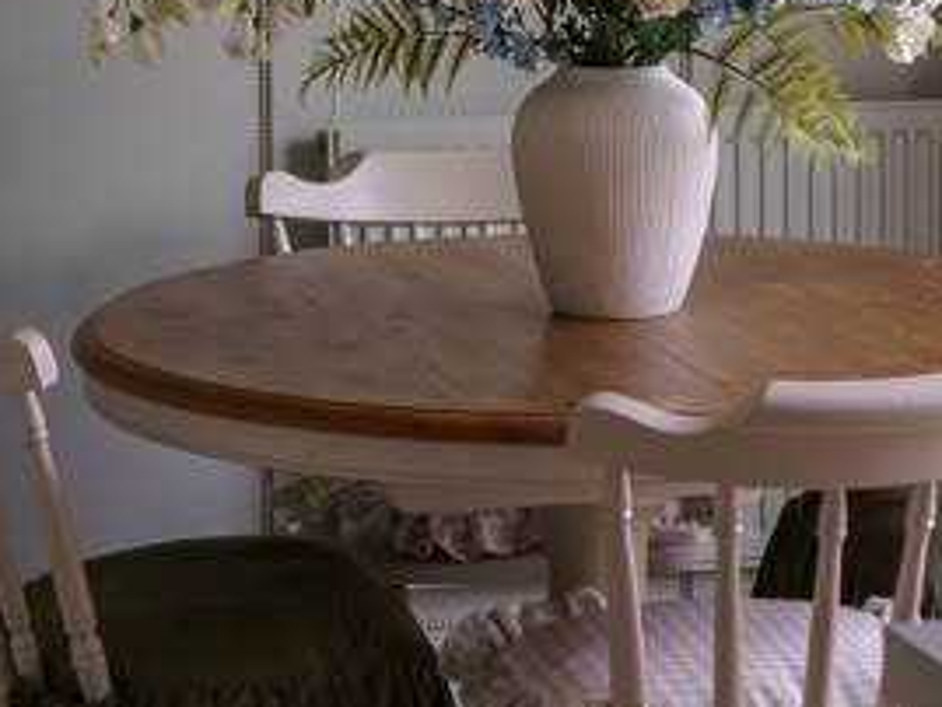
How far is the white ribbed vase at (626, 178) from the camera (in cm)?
295.9
